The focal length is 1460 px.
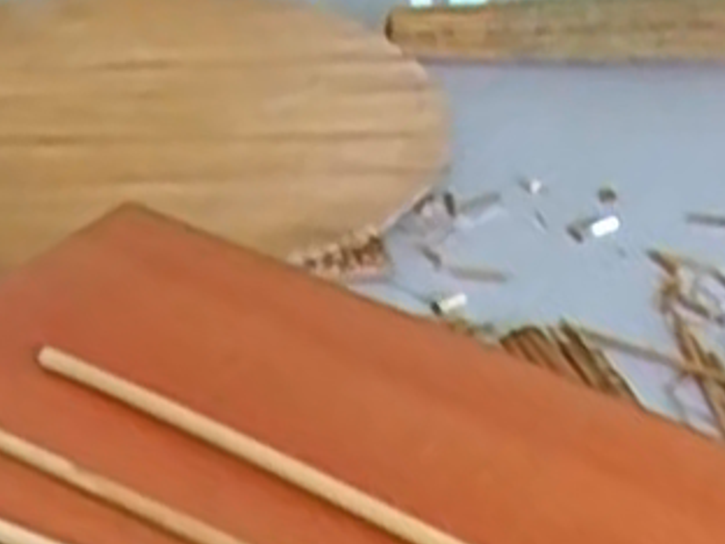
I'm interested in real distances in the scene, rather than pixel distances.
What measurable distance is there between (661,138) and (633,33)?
158 mm

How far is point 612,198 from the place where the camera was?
3.932ft

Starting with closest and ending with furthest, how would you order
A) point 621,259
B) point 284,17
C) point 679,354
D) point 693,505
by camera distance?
point 693,505 → point 679,354 → point 621,259 → point 284,17

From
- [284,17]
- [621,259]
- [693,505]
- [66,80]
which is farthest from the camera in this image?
[284,17]

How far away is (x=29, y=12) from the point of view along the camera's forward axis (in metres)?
1.442

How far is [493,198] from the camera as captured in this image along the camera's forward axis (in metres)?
1.191

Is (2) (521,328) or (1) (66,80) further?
(1) (66,80)

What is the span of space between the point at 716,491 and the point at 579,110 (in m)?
0.791

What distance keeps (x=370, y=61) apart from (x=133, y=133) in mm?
250

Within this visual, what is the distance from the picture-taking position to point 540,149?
1244 mm

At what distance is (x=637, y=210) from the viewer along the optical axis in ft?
3.897

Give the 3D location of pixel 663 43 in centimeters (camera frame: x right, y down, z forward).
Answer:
(27.9, -21.4, 139.5)

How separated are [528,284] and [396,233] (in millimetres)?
108

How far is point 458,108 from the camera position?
1.288m

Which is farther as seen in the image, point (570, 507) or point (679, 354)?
point (679, 354)

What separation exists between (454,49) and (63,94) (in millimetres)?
376

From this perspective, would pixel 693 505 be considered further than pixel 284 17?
No

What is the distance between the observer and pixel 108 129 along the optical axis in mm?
1215

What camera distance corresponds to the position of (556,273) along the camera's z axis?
111.5 cm

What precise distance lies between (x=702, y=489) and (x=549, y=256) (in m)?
0.590

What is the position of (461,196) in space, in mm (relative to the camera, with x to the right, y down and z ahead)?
(79, -61, 1186)

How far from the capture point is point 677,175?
1226mm

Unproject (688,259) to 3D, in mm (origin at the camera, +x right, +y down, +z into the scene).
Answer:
(244, -10, 1128)
